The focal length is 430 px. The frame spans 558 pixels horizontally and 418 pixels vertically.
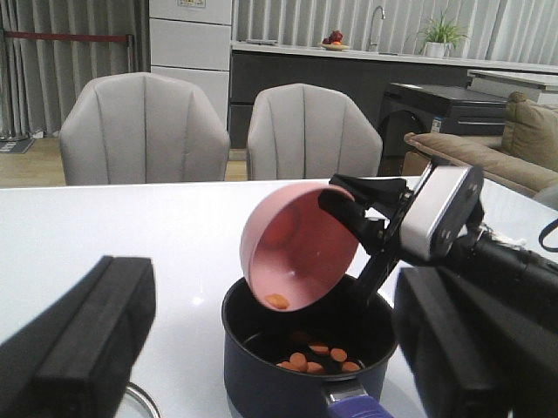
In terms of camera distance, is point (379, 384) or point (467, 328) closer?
point (467, 328)

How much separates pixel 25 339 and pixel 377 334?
41.1 centimetres

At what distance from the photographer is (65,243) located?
65.9 cm

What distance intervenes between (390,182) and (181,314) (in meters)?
0.30

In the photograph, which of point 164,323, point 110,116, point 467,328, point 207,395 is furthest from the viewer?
point 110,116

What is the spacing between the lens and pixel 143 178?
4.426 feet

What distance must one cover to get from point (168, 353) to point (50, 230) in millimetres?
361

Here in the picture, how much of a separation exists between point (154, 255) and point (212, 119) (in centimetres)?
73.2

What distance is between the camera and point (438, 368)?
7.7 cm

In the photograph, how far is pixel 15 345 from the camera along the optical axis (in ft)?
0.24

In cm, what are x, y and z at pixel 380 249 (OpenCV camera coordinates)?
(8.7, 5.2, 36.9)

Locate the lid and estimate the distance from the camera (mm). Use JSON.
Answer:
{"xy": [139, 402], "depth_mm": 401}

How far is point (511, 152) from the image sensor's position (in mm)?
1957

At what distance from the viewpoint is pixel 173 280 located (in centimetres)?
59.0

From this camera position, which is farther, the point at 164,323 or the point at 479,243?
the point at 164,323

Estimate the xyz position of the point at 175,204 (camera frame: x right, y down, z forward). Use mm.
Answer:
(-203, 29, 835)

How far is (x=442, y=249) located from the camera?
0.32m

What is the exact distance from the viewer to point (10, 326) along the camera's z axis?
48.0 centimetres
